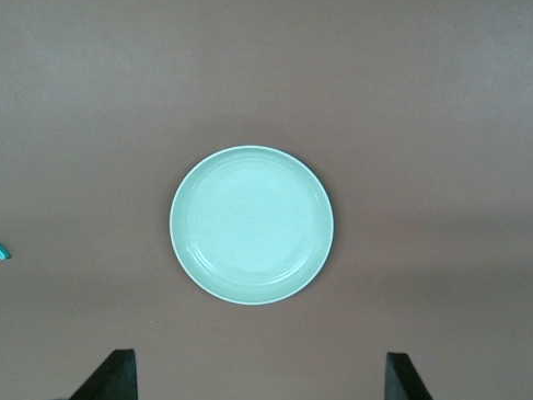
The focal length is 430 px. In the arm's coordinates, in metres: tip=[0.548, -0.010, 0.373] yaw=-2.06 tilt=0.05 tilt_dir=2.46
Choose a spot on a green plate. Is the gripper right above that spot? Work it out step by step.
Green plate: pixel (252, 224)
Where the gripper would land: (283, 207)
Gap right in the image: about -0.040 m
Gap up in the image: about -0.021 m
Image right, in the arm's axes = (cos(yaw), sin(yaw)) = (cos(-2.06), sin(-2.06)) = (-0.470, -0.883)
Image up, in the arm's axes = (-sin(yaw), cos(yaw)) = (0.883, -0.470)
Move = gap right * image right + gap up * image up = -0.040 * (-0.470, -0.883) + (-0.021) * (0.883, -0.470) = (0.000, 0.045) m
New position = tip + move = (0.548, -0.010) + (0.000, 0.045) = (0.548, 0.035) m
Distance to move = sqrt(0.000^2 + 0.045^2) = 0.045 m
Lined up (within 0.02 m)? 0.045 >= 0.02, so no
